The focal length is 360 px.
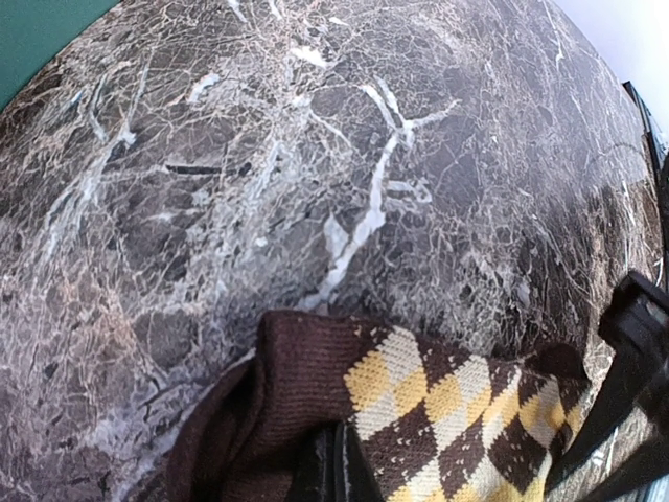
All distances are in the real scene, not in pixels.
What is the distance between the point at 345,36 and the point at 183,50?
7.1cm

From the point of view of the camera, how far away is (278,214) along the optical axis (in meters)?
0.109

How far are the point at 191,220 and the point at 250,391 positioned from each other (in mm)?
50

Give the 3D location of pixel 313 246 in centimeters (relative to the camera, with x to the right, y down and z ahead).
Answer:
(-0.4, -0.2, 11.1)

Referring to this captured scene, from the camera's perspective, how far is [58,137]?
85mm

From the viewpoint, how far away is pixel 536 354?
0.141 m

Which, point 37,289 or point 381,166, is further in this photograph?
point 381,166

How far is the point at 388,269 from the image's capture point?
120 millimetres

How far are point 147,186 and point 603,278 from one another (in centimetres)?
25.4

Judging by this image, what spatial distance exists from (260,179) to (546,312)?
14.4 cm

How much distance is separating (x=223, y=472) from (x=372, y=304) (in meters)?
0.068

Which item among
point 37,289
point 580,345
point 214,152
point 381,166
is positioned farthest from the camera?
point 580,345

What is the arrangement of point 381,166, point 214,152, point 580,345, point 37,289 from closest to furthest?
point 37,289, point 214,152, point 381,166, point 580,345

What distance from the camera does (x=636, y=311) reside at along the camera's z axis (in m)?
0.101

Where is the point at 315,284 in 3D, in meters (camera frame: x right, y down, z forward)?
(-0.003, 0.010, 0.108)

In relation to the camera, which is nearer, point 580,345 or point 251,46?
point 251,46

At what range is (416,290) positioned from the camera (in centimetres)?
12.3

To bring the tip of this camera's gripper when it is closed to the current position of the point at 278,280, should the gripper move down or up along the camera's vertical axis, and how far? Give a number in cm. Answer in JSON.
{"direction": "up", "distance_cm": 4.4}

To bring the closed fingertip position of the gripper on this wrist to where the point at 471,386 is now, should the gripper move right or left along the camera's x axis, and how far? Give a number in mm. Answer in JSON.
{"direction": "right", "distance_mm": 44}

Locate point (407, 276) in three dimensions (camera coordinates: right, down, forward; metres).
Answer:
(0.028, 0.008, 0.123)

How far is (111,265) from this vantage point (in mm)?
86

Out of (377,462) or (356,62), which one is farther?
(356,62)

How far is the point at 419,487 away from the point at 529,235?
12.5cm

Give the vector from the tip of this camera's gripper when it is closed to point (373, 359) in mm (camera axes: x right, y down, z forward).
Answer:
(11, -23, 2)

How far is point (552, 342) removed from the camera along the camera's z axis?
0.150 m

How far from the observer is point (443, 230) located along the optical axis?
0.439 ft

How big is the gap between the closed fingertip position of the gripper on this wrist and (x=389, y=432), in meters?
0.016
